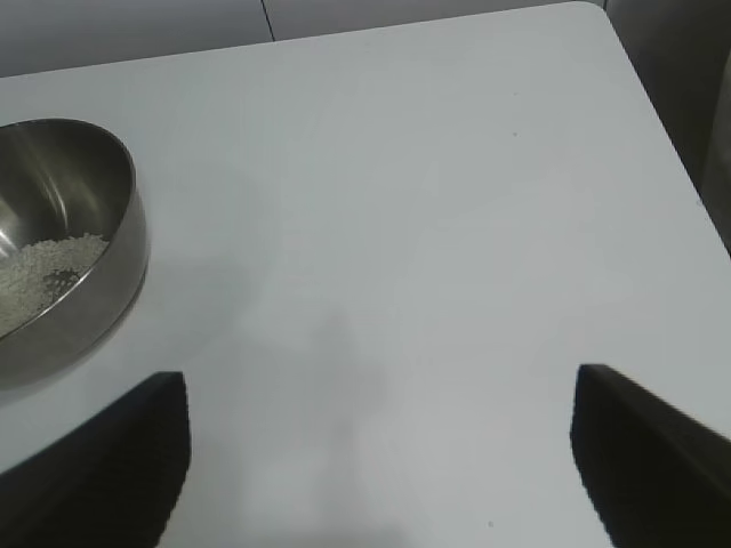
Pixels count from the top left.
| proximity winner point (306, 349) vs point (395, 453) | Point (395, 453) |
| Distance (point (262, 112), the bowl at (113, 275)) | 25 centimetres |
| sensor-to-bowl at (113, 275) distance | 38 centimetres |
| greater camera distance (point (262, 112), point (618, 262)) | Point (262, 112) |
| spatial distance point (306, 349) to point (434, 192) | 17 centimetres |
| range to point (65, 155) | 47 centimetres |
| point (687, 440) distance from point (618, 262) | 34 centimetres |
| lens-to-point (687, 440) distance | 9 centimetres |
